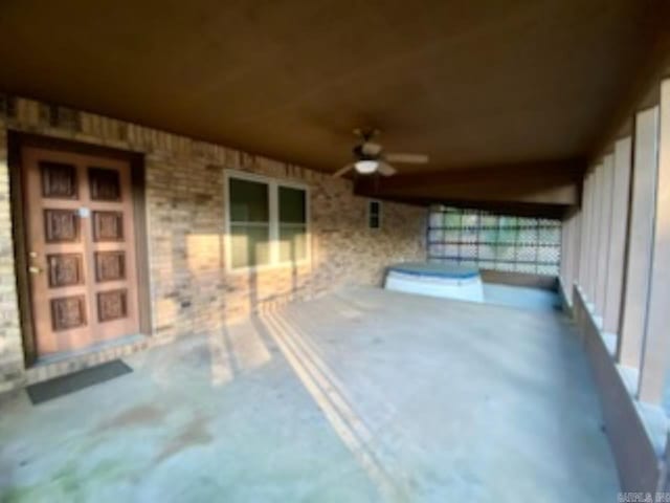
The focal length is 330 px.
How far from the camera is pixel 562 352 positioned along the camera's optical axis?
3.52 m

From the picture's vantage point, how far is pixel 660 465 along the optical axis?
132 cm

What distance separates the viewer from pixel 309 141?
4023 millimetres

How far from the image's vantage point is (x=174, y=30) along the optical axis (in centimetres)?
177

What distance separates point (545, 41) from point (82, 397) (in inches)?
155

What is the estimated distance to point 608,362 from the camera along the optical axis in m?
2.36

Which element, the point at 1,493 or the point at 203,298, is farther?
the point at 203,298

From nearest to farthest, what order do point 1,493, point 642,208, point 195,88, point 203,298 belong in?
point 1,493
point 642,208
point 195,88
point 203,298

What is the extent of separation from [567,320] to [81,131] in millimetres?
6346

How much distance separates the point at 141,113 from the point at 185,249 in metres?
1.51

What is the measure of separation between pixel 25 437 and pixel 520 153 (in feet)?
18.3

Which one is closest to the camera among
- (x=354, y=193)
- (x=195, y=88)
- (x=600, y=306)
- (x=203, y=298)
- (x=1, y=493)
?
(x=1, y=493)

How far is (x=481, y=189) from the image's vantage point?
5629 millimetres

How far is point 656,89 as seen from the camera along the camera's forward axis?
1.91m

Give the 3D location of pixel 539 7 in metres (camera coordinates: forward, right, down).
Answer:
(1.54, 0.96, -1.14)

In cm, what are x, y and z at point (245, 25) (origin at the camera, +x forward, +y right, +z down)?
(172, -47, -118)

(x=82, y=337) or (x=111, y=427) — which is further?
(x=82, y=337)

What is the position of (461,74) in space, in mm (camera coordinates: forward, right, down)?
(2236, 858, -1200)

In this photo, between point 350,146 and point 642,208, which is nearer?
point 642,208

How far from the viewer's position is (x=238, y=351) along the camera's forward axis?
3.49 m

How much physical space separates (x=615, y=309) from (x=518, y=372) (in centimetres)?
93

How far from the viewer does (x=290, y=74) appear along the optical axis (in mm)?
2271

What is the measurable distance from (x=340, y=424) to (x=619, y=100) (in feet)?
10.4
